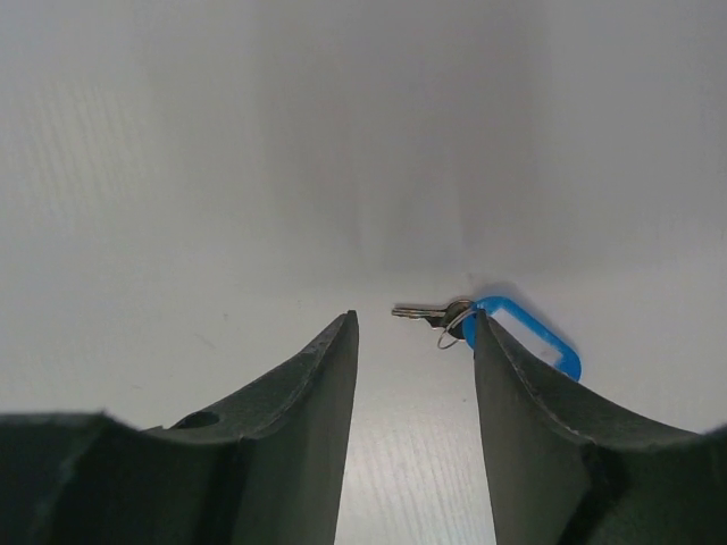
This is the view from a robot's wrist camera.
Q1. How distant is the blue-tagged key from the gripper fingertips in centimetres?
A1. roughly 3.1 cm

